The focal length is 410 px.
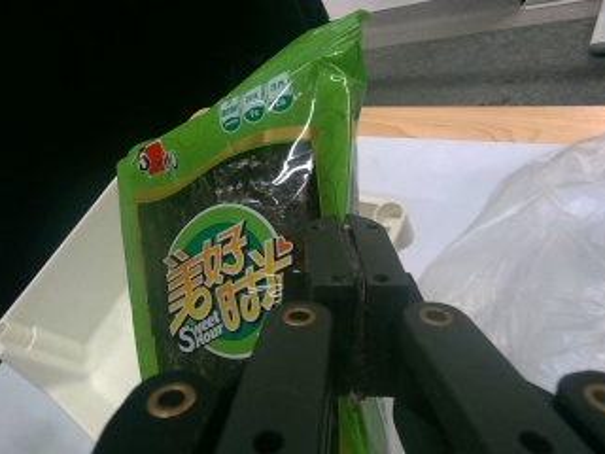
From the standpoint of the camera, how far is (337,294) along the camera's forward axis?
79mm

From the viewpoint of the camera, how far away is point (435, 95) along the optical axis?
4.482ft

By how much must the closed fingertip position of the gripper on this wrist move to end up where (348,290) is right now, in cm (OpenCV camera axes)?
(-0.1, 0.4, -3.3)

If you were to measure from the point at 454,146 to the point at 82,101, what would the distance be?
3.467 feet

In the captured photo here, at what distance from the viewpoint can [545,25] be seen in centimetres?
133.5

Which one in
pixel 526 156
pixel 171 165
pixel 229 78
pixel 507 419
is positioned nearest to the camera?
pixel 507 419

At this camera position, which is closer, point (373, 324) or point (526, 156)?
point (373, 324)

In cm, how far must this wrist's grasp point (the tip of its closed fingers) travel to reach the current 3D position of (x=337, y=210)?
1.4

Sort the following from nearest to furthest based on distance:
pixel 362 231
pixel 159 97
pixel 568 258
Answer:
pixel 362 231 < pixel 568 258 < pixel 159 97

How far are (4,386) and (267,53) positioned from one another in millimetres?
1304

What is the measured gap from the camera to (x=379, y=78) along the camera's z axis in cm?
154.5

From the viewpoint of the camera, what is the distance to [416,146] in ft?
1.20

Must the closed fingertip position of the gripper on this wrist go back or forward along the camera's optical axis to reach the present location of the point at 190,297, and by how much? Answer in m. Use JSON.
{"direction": "forward", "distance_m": 0.032}

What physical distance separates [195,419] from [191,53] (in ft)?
4.81

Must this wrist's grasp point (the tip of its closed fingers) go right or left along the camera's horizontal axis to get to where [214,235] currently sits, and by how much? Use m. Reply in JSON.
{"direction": "left", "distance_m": 0.040}

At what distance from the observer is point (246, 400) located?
5.4cm

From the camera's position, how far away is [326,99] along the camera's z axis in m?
0.12

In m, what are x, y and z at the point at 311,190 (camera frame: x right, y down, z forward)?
(0.003, -0.011, 0.121)

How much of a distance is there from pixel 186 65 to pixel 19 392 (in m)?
1.17

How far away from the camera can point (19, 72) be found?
960 mm

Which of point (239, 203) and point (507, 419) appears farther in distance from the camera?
point (239, 203)

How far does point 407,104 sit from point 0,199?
1.20 meters

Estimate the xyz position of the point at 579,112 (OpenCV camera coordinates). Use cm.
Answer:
(23.1, -9.5, 33.7)

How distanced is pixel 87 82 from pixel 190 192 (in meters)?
1.14

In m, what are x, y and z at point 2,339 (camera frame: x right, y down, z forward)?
(-0.237, 0.089, 0.324)

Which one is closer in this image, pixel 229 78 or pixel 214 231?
pixel 214 231

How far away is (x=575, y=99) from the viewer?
1.12 m
